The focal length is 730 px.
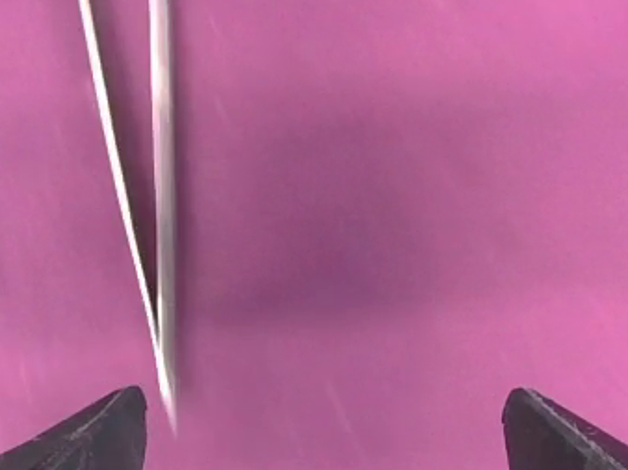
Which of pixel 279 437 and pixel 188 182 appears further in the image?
pixel 279 437

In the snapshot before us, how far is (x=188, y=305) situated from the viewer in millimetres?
172

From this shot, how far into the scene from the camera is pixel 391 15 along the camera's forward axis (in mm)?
154

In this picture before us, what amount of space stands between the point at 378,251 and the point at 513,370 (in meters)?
0.050

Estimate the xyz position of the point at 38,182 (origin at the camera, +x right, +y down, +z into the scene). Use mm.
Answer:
(-59, -11, 160)

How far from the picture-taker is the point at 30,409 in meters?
0.178

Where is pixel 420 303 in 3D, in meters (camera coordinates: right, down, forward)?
(0.026, 0.017, 0.177)

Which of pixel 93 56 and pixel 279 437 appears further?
pixel 279 437

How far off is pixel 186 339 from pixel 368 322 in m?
0.044

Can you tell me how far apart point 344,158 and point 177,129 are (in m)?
0.036

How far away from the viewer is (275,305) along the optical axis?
0.174 m

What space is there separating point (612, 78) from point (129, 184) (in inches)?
4.23

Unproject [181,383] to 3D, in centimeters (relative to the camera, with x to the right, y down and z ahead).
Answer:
(-3.3, 3.7, 17.9)

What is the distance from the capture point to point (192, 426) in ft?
0.604

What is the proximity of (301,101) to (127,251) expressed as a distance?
5.1 cm

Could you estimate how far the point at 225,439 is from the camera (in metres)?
0.186

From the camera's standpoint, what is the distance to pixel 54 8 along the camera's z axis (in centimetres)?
14.8

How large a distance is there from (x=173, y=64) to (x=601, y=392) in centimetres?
13.5

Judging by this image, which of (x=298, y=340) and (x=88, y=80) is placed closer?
(x=88, y=80)

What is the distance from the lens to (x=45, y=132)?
0.156 metres

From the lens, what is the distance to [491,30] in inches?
6.16
